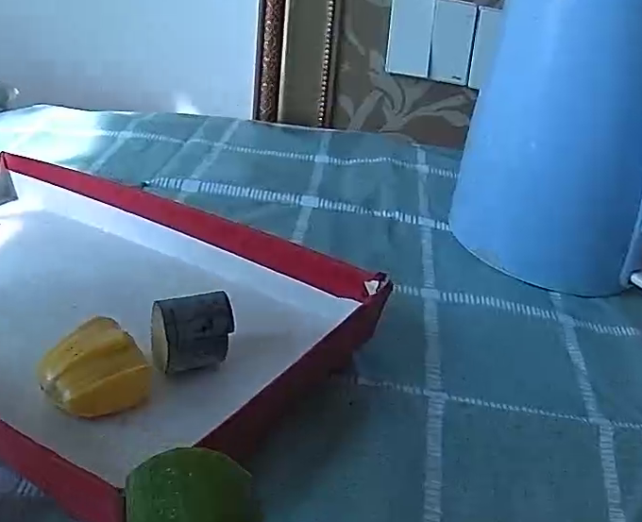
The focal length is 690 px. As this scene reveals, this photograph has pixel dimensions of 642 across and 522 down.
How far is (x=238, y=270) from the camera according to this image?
0.41 metres

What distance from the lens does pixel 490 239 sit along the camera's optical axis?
0.48 metres

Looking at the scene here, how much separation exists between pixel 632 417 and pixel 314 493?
0.19 m

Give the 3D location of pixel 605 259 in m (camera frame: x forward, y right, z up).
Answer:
(0.460, 0.195, 0.008)

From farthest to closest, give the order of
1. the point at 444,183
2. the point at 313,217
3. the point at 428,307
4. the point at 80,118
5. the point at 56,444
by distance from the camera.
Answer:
the point at 80,118
the point at 444,183
the point at 313,217
the point at 428,307
the point at 56,444

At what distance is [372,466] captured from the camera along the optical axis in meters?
0.30

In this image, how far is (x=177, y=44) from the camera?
29.99 inches

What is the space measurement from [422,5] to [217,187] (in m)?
0.32

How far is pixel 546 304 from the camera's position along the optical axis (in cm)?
45.1

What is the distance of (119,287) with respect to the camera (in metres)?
0.39

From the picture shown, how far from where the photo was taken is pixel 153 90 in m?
0.79

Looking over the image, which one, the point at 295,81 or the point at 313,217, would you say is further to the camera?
the point at 295,81

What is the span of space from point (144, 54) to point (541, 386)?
594 mm

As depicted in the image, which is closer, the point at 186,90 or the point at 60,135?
the point at 60,135

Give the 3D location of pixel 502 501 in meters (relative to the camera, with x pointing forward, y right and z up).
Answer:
(0.290, 0.082, -0.101)

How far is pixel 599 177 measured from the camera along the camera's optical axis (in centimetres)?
44.1

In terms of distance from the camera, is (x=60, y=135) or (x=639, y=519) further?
(x=60, y=135)

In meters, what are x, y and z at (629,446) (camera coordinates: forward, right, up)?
(0.329, 0.160, -0.086)

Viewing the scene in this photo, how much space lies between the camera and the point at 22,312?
360mm

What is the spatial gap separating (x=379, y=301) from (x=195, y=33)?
1.678 ft

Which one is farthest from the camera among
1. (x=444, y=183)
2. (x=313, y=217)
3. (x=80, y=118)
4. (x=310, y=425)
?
(x=80, y=118)

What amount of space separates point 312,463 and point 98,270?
19.1 centimetres

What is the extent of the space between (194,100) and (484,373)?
533mm
